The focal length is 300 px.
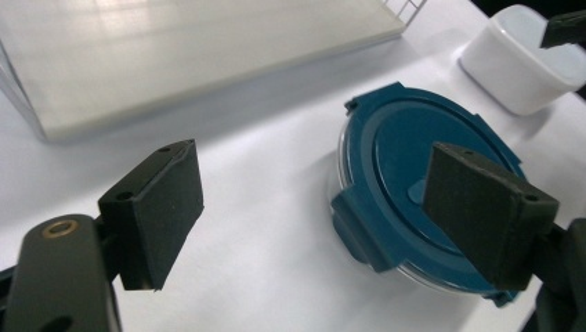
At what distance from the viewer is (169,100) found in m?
0.23

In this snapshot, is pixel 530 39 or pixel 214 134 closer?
pixel 214 134

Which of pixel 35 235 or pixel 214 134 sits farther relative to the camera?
pixel 214 134

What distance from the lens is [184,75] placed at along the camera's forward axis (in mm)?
240

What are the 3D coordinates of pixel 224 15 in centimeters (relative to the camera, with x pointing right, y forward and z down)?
(-6.6, 28.7, -14.4)

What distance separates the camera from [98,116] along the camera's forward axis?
203 mm

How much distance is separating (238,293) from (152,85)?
0.538 ft

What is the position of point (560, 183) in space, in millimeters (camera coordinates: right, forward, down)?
(314, 350, 20)

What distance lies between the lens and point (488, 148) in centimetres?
22.9

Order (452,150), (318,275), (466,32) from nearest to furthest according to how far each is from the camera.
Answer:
(452,150) < (318,275) < (466,32)

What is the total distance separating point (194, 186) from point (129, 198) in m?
0.03

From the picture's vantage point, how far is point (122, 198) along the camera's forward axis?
72 millimetres

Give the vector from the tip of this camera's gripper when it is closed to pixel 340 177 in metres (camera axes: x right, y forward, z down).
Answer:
(0.023, 0.070, 0.011)

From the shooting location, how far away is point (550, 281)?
0.07 metres

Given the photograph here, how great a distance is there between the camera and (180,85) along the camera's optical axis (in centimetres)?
23.5

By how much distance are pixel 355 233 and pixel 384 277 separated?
0.08 m

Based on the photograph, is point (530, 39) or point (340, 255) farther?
point (530, 39)

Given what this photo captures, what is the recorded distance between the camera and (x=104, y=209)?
2.72 inches

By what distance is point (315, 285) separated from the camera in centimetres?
20.7

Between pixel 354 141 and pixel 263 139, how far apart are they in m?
0.09

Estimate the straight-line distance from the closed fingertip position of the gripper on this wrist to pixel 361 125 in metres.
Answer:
0.10

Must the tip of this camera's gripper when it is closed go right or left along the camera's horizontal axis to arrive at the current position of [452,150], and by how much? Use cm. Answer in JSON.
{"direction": "right", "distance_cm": 4.7}

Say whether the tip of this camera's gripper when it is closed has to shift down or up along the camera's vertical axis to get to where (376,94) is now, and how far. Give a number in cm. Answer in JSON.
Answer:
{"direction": "up", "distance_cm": 4.7}

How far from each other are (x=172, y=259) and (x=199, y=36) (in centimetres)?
23.3

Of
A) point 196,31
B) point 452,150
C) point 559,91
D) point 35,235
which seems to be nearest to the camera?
point 35,235

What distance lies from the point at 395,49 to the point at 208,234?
32.1cm

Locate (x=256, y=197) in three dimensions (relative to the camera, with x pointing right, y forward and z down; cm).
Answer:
(-2.8, 22.5, 2.3)
